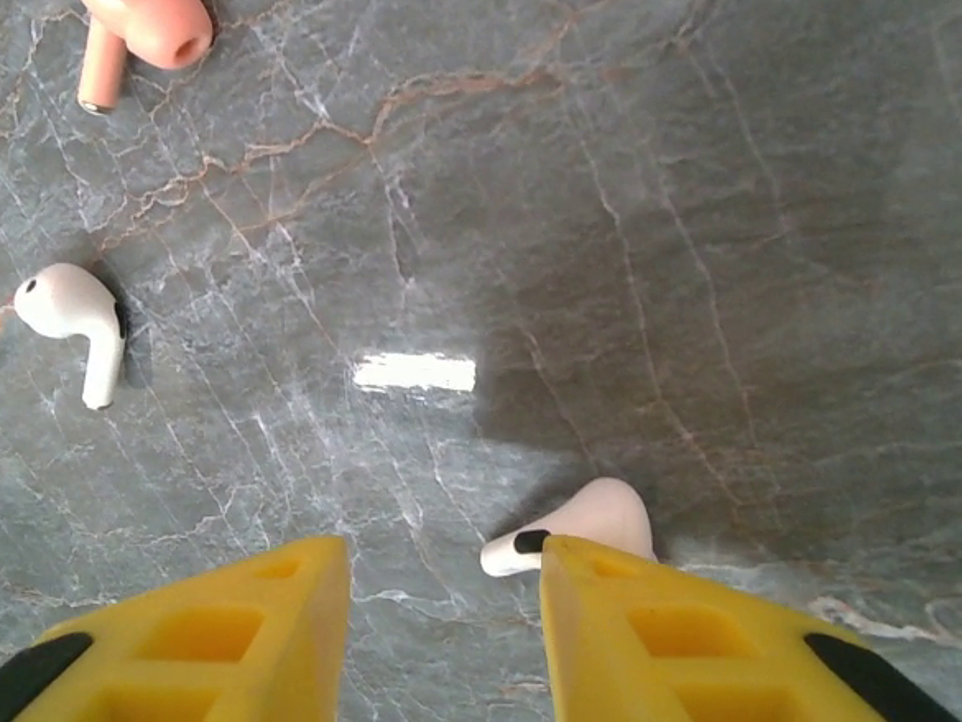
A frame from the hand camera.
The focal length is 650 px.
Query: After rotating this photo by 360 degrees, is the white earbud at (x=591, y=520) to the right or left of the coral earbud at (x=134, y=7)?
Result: right
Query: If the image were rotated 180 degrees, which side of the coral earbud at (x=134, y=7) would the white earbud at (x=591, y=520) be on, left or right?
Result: left
